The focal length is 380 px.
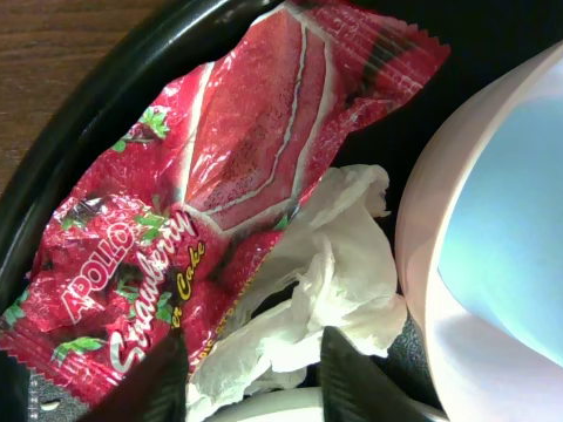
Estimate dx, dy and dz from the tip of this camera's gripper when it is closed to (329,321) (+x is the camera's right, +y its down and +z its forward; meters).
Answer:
(0.020, -0.004, 0.008)

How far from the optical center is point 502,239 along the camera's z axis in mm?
97

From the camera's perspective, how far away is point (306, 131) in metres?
0.096

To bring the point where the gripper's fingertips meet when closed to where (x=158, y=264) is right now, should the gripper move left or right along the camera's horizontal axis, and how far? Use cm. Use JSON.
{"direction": "left", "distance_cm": 2.9}

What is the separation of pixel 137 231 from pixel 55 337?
41mm

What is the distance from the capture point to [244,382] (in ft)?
0.338

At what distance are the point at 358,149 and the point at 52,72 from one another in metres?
0.098

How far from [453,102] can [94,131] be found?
0.352ft

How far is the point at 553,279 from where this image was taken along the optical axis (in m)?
0.085

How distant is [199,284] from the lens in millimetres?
106

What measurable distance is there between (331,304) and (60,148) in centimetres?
8.2

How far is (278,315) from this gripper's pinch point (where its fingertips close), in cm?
1.0

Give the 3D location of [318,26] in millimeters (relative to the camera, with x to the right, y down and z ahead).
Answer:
(9, -45, 93)

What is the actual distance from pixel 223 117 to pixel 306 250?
0.137 feet

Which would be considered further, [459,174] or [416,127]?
[416,127]

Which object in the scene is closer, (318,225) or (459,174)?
(459,174)

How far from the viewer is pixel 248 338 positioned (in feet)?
0.327

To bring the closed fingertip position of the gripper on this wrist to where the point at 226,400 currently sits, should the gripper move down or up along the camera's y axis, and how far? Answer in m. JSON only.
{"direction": "down", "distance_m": 0.019}

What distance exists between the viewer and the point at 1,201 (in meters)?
0.097

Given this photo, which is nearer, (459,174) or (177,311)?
(459,174)

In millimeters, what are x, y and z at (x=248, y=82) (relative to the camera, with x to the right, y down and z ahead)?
(-9, -33, 99)

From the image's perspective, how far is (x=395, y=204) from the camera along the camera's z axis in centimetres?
12.7

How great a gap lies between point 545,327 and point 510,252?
0.018 meters

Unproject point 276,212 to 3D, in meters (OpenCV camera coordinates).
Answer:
(-0.002, 0.000, 0.099)

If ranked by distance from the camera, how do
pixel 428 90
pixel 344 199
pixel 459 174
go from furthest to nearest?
1. pixel 428 90
2. pixel 344 199
3. pixel 459 174

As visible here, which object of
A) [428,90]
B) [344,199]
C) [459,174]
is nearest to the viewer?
[459,174]

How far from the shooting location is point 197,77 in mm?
97
